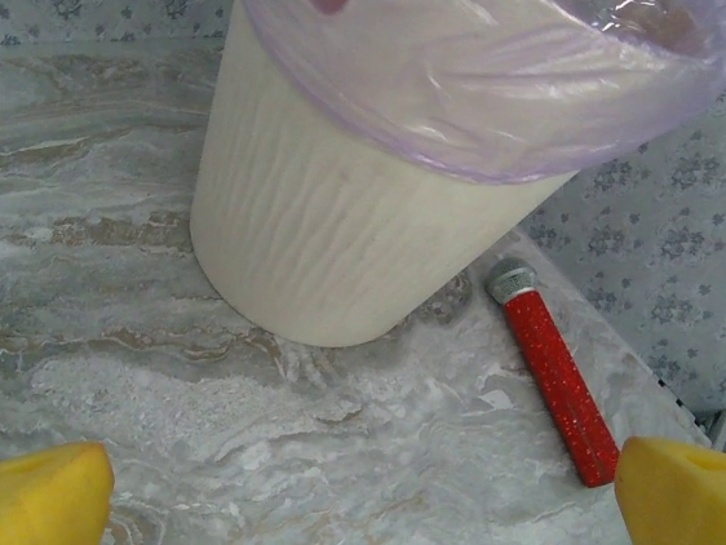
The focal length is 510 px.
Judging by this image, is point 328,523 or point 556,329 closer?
point 328,523

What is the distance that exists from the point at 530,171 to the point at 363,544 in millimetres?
265

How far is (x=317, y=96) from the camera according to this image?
0.230 m

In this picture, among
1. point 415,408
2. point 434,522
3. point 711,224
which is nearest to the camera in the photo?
point 434,522

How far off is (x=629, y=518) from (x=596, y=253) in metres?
0.654

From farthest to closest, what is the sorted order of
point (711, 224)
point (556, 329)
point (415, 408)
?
point (711, 224), point (556, 329), point (415, 408)

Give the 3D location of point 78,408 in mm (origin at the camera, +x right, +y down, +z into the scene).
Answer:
(-178, 85, 311)

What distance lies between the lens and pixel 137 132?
0.462 m

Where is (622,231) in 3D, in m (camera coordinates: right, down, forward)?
(0.331, -0.052, 0.652)

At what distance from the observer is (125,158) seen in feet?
1.440

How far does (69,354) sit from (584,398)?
42.3 cm

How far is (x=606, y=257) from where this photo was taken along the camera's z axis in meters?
0.676

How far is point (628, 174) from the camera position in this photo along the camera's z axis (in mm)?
625

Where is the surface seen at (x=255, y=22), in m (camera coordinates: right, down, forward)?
(-0.051, -0.117, 0.237)

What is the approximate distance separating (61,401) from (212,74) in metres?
0.391

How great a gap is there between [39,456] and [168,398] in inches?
10.76

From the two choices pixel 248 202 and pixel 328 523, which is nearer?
pixel 248 202

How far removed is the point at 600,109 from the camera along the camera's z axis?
21.3 centimetres

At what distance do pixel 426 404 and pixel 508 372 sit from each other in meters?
0.110

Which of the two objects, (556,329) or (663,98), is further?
(556,329)

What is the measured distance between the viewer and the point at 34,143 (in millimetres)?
406

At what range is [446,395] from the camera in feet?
1.461

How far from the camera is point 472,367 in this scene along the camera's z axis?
1.570 ft
